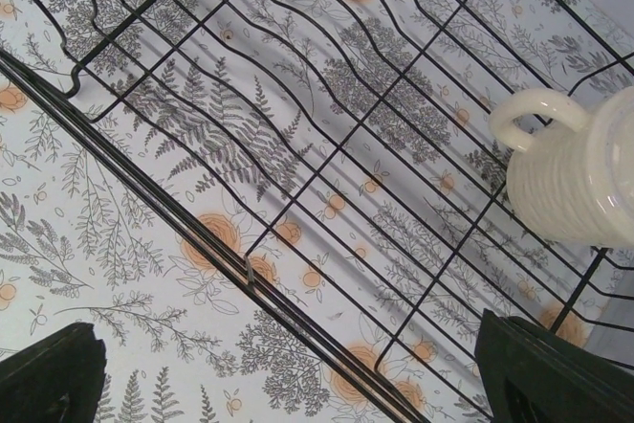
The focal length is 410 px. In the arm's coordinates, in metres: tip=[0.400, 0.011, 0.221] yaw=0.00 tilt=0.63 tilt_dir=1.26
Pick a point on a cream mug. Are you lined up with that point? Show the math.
Cream mug: pixel (600, 176)
Where the gripper would land if lowered straight down: (241, 287)
Gap right in the picture: about 0.197 m
Gap up in the picture: about 0.066 m
Picture right, in the arm's axes = (cos(yaw), sin(yaw)) = (cos(0.00), sin(0.00)) = (1.000, 0.000)
Picture up, in the arm's axes = (-sin(yaw), cos(yaw)) = (0.000, 1.000)
Move = gap right * picture right + gap up * picture up = 0.197 * (1.000, 0.000) + 0.066 * (0.000, 1.000) = (0.197, 0.066) m
New position = tip + move = (0.400, 0.011) + (0.197, 0.066) = (0.597, 0.077) m
Length of the move = sqrt(0.197^2 + 0.066^2) = 0.208 m
Lined up (within 0.02 m)? 0.208 >= 0.02, so no
